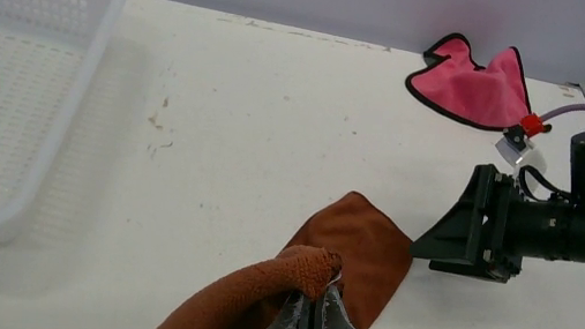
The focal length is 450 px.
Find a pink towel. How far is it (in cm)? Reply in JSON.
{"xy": [480, 96], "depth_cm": 70.7}
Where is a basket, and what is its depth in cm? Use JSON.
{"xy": [44, 6], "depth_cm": 52.2}
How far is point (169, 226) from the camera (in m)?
0.483
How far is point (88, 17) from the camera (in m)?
0.530
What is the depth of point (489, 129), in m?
0.749
